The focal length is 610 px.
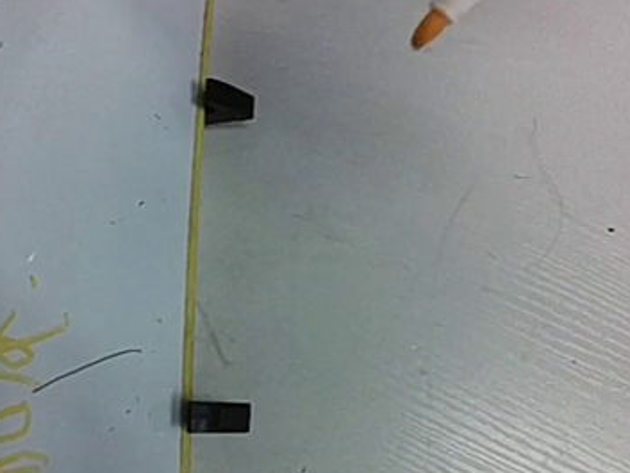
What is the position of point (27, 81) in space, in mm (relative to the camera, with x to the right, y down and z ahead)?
(-104, -59, 202)

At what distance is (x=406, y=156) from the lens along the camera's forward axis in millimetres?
312

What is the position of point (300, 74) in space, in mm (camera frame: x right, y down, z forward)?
(-7, -90, 329)

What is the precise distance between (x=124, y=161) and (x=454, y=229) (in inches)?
6.32

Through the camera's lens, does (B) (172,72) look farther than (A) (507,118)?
No

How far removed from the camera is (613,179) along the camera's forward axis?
12.20 inches

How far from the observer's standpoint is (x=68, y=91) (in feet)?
0.722

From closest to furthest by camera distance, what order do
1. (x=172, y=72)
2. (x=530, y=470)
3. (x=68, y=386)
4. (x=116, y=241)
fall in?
(x=68, y=386) < (x=116, y=241) < (x=530, y=470) < (x=172, y=72)

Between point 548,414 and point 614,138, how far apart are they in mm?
162

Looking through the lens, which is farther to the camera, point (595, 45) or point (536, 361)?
point (595, 45)

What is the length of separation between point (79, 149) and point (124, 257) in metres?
0.047

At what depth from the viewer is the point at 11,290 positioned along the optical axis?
18.0 cm

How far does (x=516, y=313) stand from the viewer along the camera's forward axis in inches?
11.20

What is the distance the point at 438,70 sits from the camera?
1.085 ft

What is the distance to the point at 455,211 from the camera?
302mm

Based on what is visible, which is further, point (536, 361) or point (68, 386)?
point (536, 361)

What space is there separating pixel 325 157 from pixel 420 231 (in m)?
0.061

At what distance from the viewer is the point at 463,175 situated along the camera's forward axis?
30.9cm

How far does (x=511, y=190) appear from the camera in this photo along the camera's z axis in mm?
306

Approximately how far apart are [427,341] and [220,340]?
9.7cm

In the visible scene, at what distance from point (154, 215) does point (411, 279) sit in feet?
0.407

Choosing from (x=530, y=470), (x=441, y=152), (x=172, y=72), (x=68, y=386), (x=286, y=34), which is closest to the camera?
(x=68, y=386)

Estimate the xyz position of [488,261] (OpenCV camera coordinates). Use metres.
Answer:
(0.086, 0.011, 0.293)
